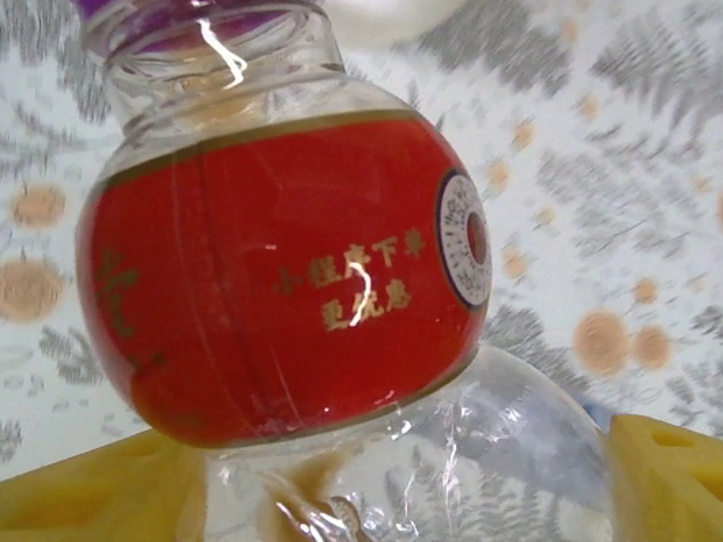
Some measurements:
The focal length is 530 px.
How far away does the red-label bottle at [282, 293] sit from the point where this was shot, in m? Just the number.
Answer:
0.066
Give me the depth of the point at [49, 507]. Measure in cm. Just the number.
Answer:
7.7
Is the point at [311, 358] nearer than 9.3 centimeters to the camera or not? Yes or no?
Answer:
yes
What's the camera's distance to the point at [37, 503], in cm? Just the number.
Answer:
7.5
